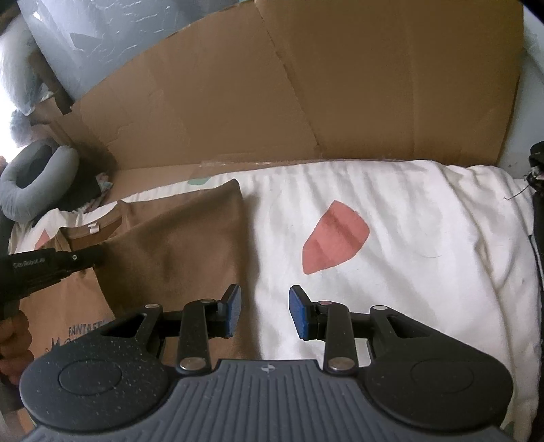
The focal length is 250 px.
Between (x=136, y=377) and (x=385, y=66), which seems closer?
(x=136, y=377)

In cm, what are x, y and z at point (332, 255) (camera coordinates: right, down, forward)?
(5.5, 2.1, 21.4)

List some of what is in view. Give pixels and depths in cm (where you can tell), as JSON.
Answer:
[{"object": "grey neck pillow", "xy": [37, 180]}, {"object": "sheet", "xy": [425, 238], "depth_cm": 18.4}, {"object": "T-shirt", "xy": [176, 251]}]

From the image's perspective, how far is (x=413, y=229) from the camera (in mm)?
193

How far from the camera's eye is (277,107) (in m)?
0.26

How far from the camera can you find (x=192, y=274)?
0.24 metres

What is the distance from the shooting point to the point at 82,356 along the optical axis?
0.05 m

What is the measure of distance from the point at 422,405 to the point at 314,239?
0.642ft

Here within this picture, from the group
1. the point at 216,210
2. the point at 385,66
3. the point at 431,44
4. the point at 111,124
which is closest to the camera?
the point at 431,44

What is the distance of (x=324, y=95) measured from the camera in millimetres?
225

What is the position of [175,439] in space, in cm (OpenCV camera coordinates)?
(-1.7, 3.7, 3.2)

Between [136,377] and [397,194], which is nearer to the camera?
[136,377]

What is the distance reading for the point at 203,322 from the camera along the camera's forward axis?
76 millimetres

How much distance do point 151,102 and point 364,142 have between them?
0.32 meters

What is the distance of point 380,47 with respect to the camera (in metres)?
0.15

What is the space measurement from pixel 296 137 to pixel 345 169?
0.247 feet

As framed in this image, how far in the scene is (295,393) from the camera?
1.84 inches

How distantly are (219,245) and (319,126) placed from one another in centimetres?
17.0
